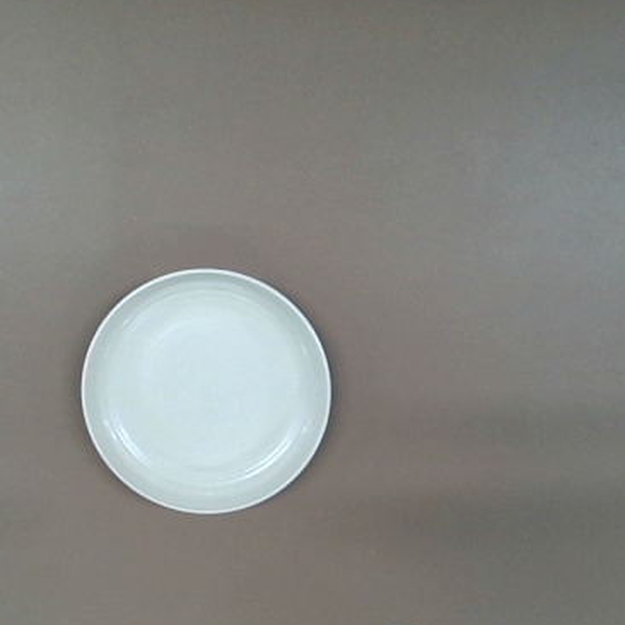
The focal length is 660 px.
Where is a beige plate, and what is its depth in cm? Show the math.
Pixel: (207, 390)
Opposite edges: (81, 391), (332, 391)
Size in the image = 332 - 81 = 251 px
Physical size ≈ 20.0 cm
Depth = focal length × physical size / size in the image = 660 × 20.0 / 251 = 52.6 cm
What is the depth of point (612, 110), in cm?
50.5
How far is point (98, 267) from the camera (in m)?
0.529
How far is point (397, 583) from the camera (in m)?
0.582
